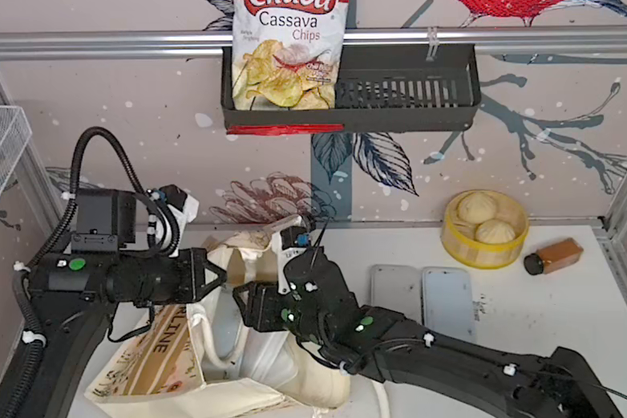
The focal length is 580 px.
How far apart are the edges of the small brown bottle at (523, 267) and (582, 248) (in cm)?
12.9
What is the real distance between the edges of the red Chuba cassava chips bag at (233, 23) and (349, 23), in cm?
17.2
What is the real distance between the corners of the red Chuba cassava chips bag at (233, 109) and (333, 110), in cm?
15.7
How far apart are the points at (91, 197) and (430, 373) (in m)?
0.40
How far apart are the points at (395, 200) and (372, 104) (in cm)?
23.0
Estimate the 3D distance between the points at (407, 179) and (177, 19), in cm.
53.7
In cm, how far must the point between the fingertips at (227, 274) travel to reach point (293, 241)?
10.1
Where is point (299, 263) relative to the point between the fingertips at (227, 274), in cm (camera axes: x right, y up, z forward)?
10.0, 1.4, -7.5
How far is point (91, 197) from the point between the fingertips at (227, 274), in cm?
23.1
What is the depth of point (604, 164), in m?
1.17
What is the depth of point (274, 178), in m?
1.20
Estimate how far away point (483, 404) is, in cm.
57.1
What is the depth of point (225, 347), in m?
0.88
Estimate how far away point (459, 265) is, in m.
1.17
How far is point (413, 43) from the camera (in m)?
0.94
